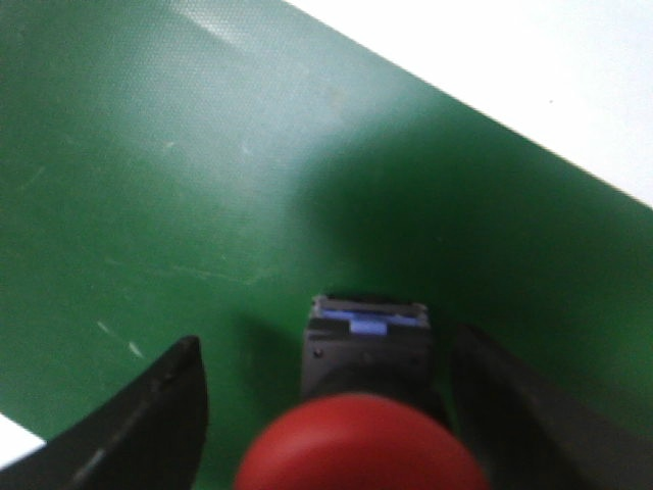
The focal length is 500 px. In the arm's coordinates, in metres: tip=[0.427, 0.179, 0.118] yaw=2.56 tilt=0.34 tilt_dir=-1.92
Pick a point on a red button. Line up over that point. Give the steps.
Red button: at (367, 449)
Where the gripper would land: (336, 371)
Gap right in the image ≈ 0.008 m
Gap up in the image ≈ 0.001 m
Image right, in the arm's axes = (cos(yaw), sin(yaw)) = (cos(2.56), sin(2.56)) = (-0.836, 0.549)
Image up, in the arm's axes = (-sin(yaw), cos(yaw)) = (-0.549, -0.836)
Move = gap right · image right + gap up · image up = 0.008 · (-0.836, 0.549) + 0.001 · (-0.549, -0.836) = (-0.007, 0.004) m
Target = tip + move = (0.427, 0.179) + (-0.007, 0.004) = (0.420, 0.183) m
Distance to move = √((-0.007)² + 0.004²) = 0.008 m
Lined up already (within 0.02 m)? 0.008 < 0.02, so yes
